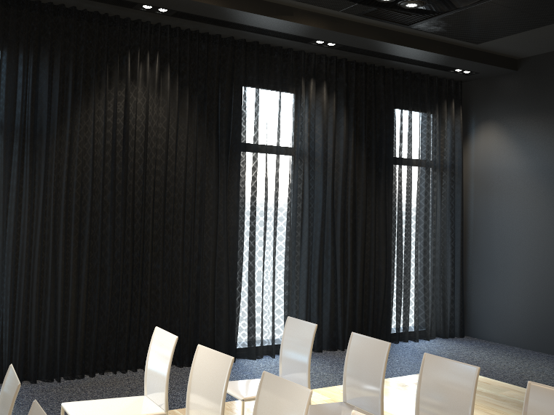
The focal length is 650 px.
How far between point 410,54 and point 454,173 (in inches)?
74.2

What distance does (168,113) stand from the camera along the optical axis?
6.48m

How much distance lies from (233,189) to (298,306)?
1.51 m

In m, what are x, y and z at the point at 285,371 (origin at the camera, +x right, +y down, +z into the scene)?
(0.06, 1.11, 4.43)

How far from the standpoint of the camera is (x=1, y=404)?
2.82 m

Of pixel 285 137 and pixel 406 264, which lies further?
pixel 406 264

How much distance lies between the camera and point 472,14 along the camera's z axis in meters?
6.48

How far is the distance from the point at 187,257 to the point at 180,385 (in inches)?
51.3

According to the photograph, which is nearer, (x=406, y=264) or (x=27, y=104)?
(x=27, y=104)

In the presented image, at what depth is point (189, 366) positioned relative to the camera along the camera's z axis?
6580 mm

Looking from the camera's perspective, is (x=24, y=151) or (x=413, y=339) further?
(x=413, y=339)

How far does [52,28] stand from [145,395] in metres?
3.68

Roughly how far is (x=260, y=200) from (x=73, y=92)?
226cm

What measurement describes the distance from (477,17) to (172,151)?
3.42m

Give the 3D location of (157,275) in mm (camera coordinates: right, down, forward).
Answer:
(-1181, 675, 6448)

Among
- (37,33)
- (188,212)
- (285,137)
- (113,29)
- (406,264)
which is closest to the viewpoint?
(37,33)

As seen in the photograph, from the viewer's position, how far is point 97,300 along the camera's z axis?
20.0 ft

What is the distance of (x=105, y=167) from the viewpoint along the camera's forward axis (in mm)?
6268

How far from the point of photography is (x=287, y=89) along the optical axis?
285 inches

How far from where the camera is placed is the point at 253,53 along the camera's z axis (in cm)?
701

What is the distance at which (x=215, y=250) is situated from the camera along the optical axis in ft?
22.1

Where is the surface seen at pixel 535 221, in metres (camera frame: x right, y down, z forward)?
(3.19, 0.17, 7.93)

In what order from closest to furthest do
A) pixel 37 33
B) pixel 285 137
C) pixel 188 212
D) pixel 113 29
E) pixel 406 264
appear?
pixel 37 33 → pixel 113 29 → pixel 188 212 → pixel 285 137 → pixel 406 264
